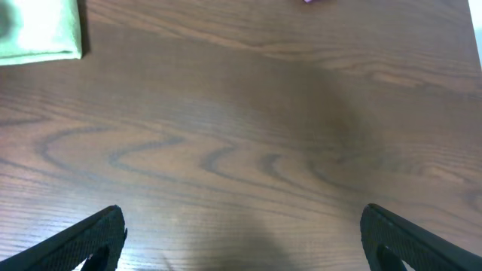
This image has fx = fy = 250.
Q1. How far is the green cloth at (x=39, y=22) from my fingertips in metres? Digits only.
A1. 0.444

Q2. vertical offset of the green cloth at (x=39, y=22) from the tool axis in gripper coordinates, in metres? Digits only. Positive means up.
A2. 0.074

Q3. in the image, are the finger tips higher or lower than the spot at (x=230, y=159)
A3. lower

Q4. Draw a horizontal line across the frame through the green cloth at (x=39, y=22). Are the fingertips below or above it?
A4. below

